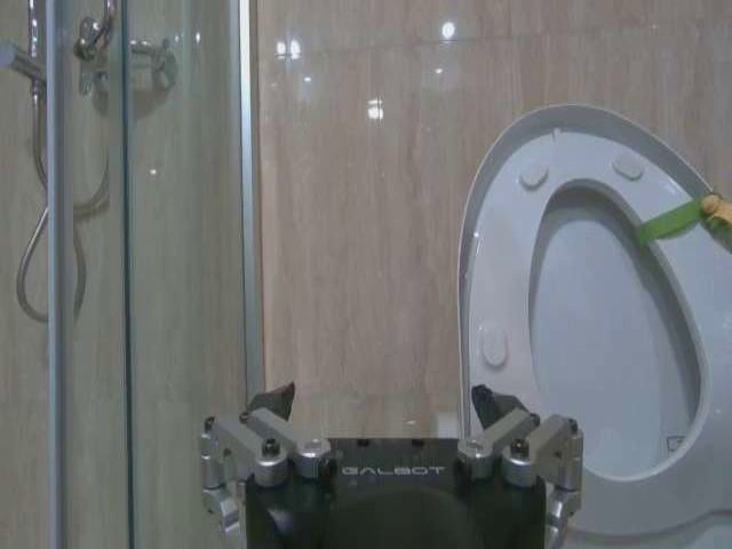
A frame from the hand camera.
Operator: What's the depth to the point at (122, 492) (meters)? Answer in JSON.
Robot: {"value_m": 0.48}
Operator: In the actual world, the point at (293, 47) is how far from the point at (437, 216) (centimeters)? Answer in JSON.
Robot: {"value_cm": 44}
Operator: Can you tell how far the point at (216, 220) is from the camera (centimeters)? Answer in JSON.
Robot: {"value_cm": 75}
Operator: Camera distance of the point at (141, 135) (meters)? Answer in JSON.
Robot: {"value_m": 0.53}
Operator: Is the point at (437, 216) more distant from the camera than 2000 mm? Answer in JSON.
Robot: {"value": false}
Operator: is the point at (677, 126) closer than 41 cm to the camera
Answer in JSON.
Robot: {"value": false}
